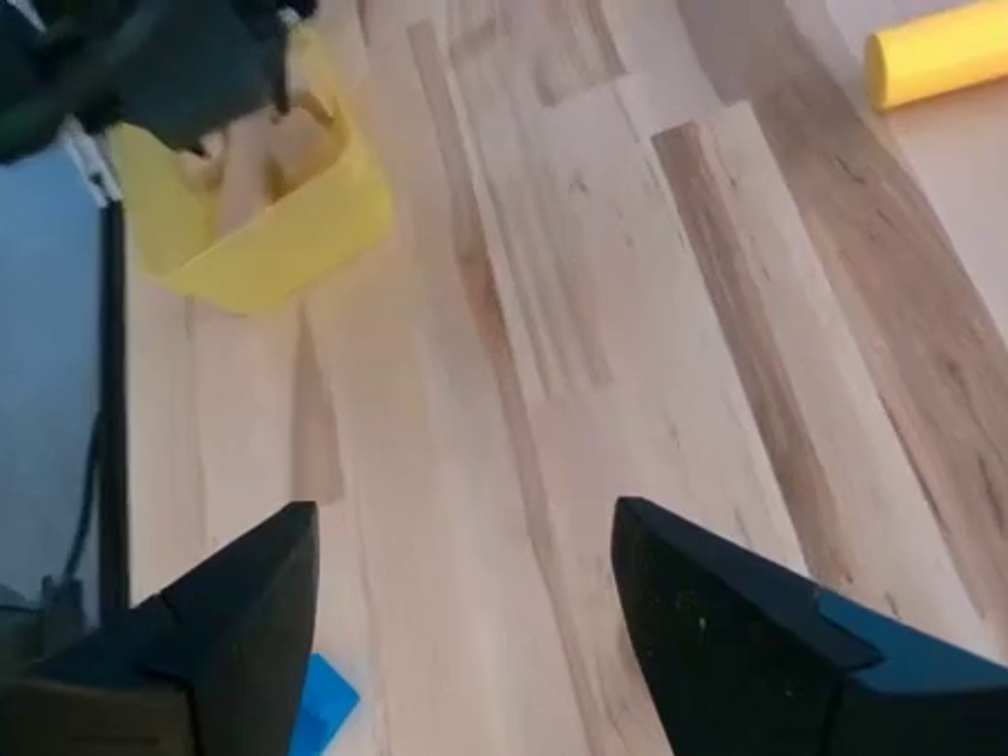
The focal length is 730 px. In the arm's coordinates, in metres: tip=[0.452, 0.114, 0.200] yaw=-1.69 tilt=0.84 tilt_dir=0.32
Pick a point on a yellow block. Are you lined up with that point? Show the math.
Yellow block: pixel (995, 36)
Spot straight below the gripper: (657, 631)
Gap right in the image ≈ 0.152 m
Gap up in the image ≈ 0.210 m
Image right, in the arm's axes = (cos(yaw), sin(yaw)) = (cos(-1.69), sin(-1.69)) = (-0.119, -0.993)
Image up, in the arm's axes = (-sin(yaw), cos(yaw)) = (0.993, -0.119)
Move = gap right × image right + gap up × image up = 0.152 × (-0.119, -0.993) + 0.210 × (0.993, -0.119) = (0.190, -0.176) m
Target = tip + move = (0.452, 0.114) + (0.190, -0.176) = (0.642, -0.062) m
Length of the move = √(0.190² + (-0.176)²) = 0.259 m
Lined up (within 0.02 m)? 0.259 ≥ 0.02, so no
